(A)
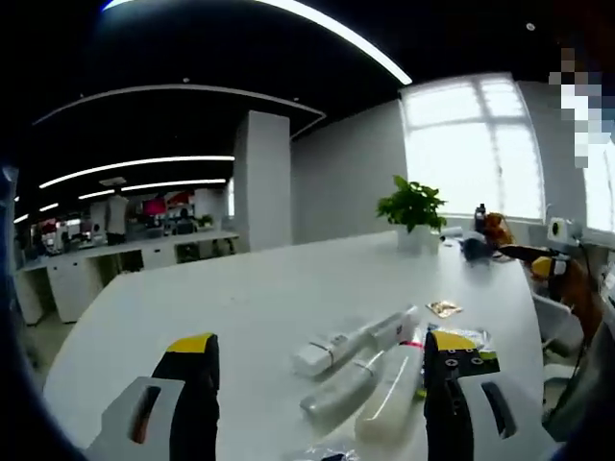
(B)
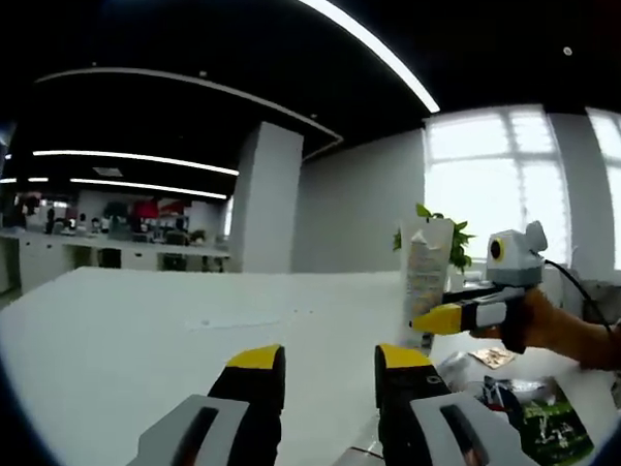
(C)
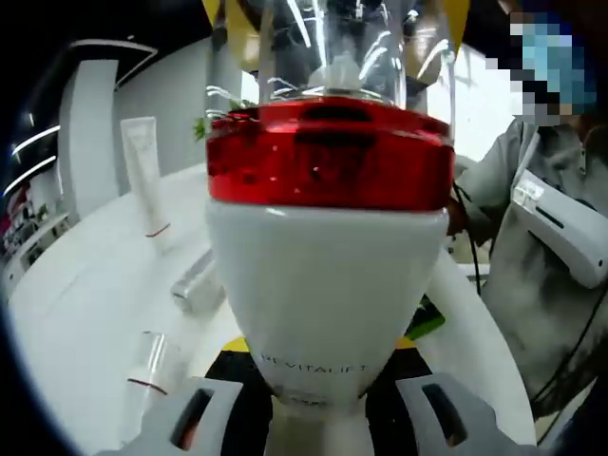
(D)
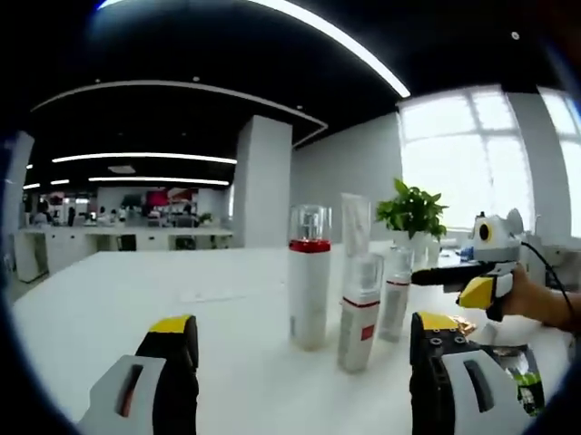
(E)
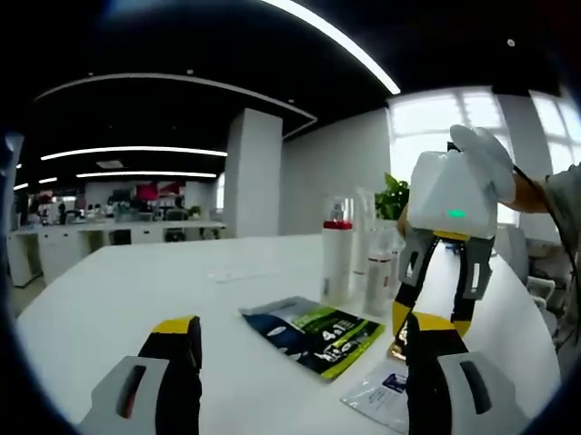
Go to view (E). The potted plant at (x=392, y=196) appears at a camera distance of 89.9cm.
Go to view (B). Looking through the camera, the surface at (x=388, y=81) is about 198.9cm away.
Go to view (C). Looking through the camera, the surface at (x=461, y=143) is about 174.7cm away.
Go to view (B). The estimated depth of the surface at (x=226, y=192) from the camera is 489.0cm.
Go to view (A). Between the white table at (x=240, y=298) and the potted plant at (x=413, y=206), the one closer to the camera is the white table.
